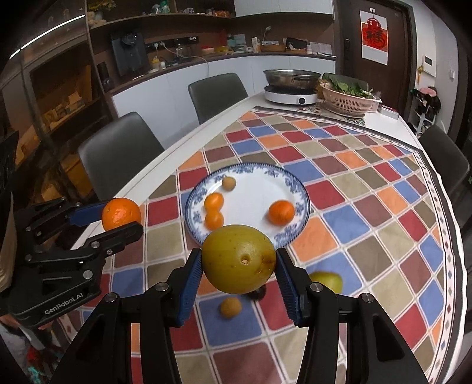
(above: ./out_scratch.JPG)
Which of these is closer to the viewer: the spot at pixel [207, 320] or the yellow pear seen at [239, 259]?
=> Should be the yellow pear seen at [239, 259].
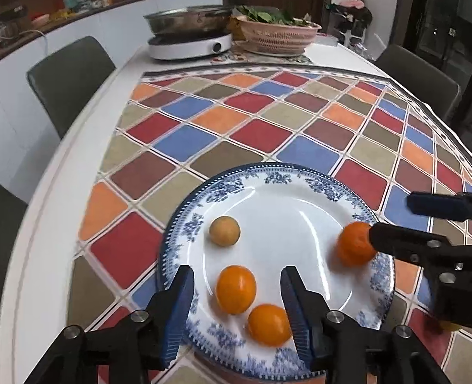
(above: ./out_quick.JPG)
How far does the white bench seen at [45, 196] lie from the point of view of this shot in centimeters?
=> Its depth is about 26.6 cm.
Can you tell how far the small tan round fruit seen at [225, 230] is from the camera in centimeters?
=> The depth is 20.5 cm.
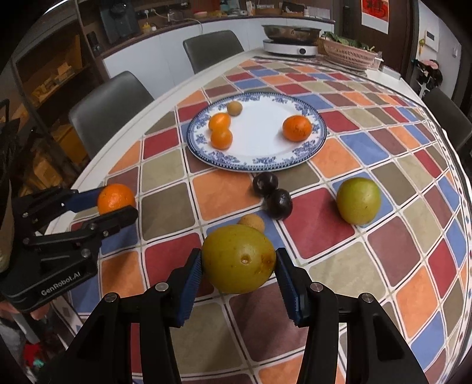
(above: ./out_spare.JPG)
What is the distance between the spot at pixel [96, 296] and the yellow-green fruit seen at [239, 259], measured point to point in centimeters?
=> roughly 20.6 cm
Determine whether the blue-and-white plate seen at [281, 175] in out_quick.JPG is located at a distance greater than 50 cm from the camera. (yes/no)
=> no
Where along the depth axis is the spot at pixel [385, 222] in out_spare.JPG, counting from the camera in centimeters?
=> Somewhere near 16.2 cm.
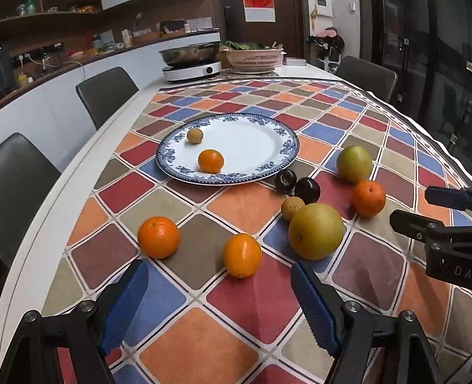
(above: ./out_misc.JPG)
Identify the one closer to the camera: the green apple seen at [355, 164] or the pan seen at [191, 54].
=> The closer one is the green apple.
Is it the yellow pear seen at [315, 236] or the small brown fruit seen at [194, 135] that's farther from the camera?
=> The small brown fruit is further.
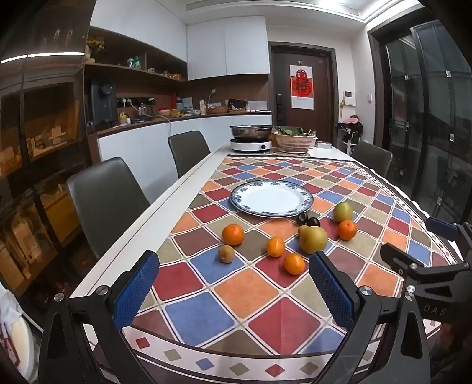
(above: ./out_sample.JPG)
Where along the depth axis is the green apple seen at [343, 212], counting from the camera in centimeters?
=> Depth: 33.8 cm.
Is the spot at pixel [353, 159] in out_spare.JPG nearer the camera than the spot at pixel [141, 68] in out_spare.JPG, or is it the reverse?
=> Pretty sure it's the spot at pixel [353, 159] in out_spare.JPG.
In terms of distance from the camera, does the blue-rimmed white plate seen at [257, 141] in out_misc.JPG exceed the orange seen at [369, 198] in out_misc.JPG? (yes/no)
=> yes
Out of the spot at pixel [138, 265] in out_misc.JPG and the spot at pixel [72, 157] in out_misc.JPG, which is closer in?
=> Going with the spot at pixel [138, 265] in out_misc.JPG.
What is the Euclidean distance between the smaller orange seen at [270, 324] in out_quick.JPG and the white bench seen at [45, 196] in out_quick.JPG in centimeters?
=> Roughly 33.6 cm in a straight line.
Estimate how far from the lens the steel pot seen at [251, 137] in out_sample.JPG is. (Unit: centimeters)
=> Looks like 98.2 cm.
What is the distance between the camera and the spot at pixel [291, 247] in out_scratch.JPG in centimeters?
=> It's about 25.9 cm away.
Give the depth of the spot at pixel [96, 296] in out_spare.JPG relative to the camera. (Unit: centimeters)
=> I'd say 15.3 cm.
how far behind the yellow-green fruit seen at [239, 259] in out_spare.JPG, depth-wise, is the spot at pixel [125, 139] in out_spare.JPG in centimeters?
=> Estimated 22.5 cm.
